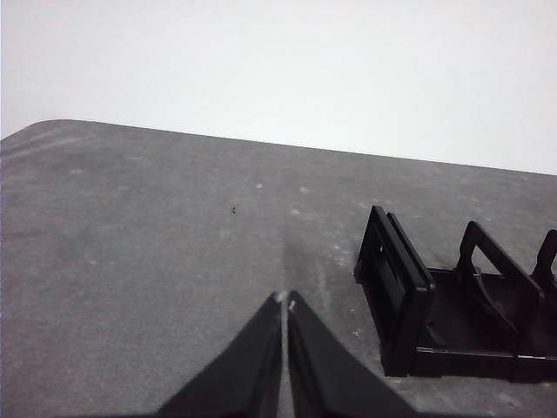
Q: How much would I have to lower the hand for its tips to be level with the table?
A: 14.3 cm
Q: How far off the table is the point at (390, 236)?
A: 7.9 cm
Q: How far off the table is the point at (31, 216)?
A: 0.0 cm
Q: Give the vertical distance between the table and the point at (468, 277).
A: 2.3 cm
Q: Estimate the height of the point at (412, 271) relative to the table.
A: 7.9 cm
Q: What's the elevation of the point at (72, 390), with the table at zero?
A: 0.0 cm
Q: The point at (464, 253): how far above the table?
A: 4.3 cm
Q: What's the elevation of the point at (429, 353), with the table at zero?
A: 2.1 cm
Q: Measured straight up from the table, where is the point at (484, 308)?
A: 1.5 cm
